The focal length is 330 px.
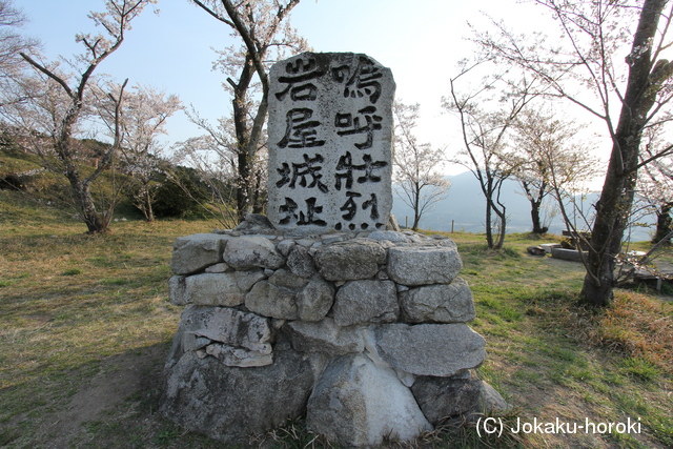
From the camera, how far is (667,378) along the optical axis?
3600mm

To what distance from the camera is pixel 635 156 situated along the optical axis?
4973mm

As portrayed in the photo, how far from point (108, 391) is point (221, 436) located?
1.32m

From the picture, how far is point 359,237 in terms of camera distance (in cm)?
318

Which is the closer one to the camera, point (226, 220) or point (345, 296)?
point (345, 296)

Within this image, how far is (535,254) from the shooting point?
11031 mm

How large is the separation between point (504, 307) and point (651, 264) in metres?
2.11

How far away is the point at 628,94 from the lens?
4957 mm

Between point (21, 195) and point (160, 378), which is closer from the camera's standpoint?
point (160, 378)

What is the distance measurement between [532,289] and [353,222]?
513 centimetres

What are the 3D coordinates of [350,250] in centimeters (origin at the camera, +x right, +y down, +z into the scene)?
(11, 21, 261)

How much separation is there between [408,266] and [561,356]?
285cm

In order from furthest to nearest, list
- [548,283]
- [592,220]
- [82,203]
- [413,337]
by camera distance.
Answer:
1. [82,203]
2. [548,283]
3. [592,220]
4. [413,337]

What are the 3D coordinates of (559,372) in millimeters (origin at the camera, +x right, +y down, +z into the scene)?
(2441, 1620, 3645)

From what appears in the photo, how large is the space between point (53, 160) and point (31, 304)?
35.7 feet

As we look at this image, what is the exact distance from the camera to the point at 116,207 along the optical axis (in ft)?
53.5

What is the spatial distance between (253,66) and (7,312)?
6443mm

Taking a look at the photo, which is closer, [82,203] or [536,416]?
[536,416]

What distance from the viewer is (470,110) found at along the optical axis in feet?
35.7

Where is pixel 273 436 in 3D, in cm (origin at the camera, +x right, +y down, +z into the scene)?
(-48, 163, 256)

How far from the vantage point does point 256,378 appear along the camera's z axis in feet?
8.72

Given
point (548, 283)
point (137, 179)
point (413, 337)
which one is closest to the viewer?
point (413, 337)

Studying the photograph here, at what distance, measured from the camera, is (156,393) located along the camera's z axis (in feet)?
10.0
